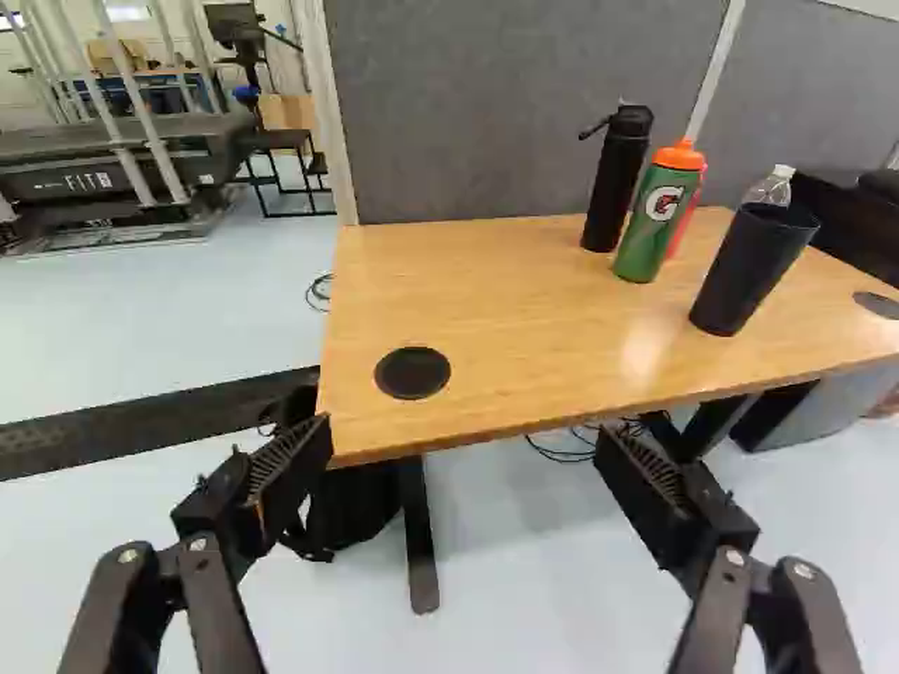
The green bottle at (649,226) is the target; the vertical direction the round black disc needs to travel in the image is up.
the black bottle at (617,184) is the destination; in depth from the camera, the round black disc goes farther
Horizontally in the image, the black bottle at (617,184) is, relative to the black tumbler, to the left.
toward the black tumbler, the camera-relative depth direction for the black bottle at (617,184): closer
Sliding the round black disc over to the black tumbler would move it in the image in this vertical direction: up.
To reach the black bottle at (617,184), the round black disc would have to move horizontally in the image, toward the right.
